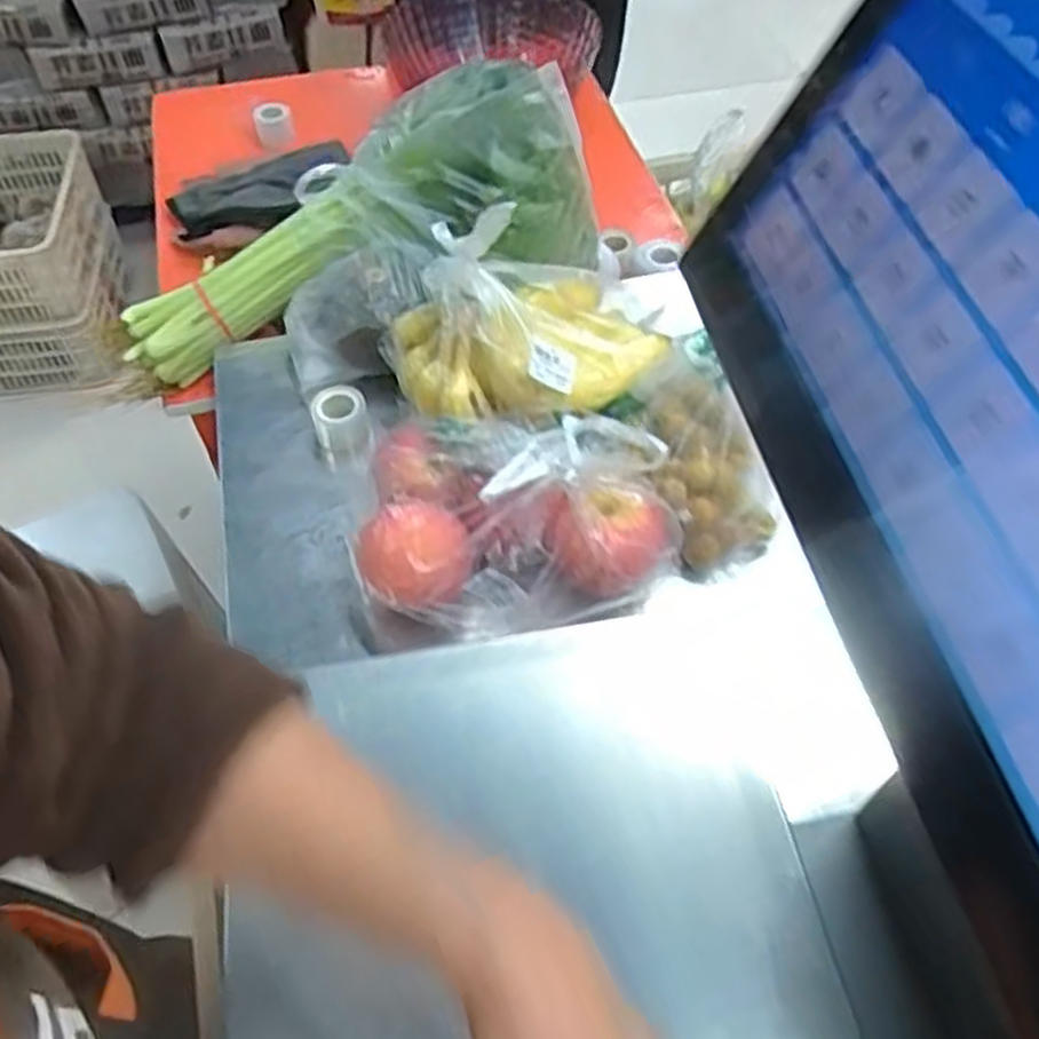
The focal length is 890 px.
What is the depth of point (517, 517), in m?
0.567
